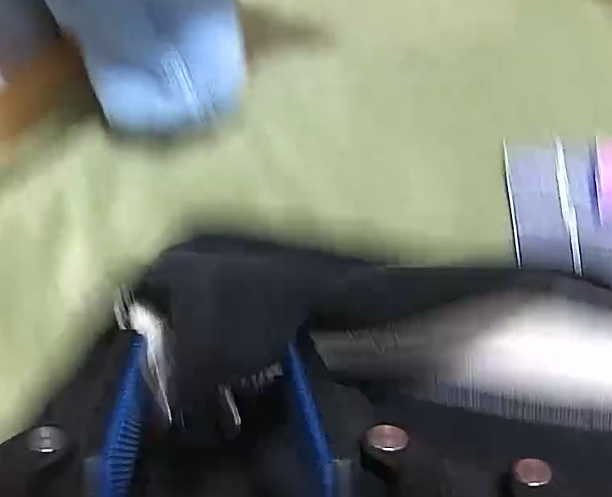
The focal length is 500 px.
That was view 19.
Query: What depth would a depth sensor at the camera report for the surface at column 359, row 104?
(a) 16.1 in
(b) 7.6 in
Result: a
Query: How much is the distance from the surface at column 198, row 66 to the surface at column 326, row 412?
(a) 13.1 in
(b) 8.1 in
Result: a
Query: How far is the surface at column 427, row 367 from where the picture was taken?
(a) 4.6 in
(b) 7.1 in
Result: b
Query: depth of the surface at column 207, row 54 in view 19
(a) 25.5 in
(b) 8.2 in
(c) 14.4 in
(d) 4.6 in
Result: c
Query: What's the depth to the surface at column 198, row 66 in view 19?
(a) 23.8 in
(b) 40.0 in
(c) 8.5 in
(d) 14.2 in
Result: d
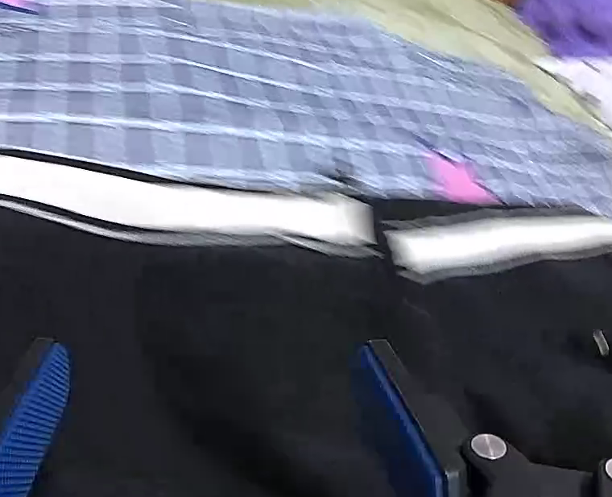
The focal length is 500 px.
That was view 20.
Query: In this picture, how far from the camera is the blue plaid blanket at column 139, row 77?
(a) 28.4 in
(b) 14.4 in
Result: b
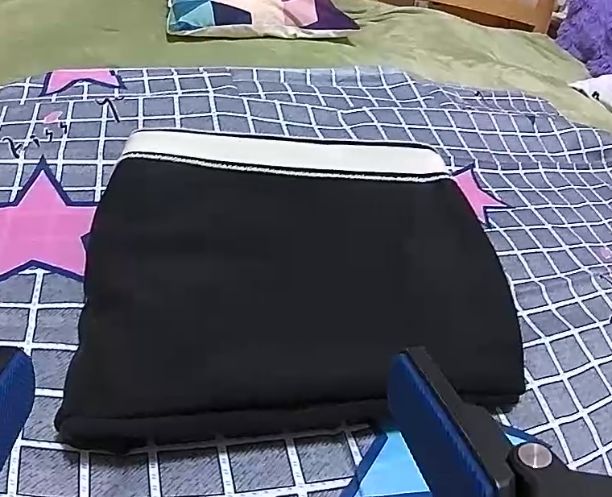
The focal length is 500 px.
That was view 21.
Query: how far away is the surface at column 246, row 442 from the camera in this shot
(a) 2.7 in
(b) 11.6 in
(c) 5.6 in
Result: b
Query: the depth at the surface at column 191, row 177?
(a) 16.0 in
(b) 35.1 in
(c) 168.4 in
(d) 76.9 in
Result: a
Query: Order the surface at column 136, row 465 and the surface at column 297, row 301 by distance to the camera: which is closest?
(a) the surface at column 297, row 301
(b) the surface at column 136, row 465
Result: b
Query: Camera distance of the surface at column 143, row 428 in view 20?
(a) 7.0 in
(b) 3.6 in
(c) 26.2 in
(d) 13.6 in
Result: a
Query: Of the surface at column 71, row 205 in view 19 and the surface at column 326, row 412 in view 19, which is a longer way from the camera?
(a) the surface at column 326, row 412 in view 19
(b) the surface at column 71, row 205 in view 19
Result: b
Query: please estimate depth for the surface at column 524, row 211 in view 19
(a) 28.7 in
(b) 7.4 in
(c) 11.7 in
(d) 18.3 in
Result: c
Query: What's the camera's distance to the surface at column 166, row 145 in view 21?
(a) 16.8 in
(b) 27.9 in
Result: a
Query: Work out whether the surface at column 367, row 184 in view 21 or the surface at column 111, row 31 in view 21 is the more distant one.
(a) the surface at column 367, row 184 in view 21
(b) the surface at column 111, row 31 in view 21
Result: b
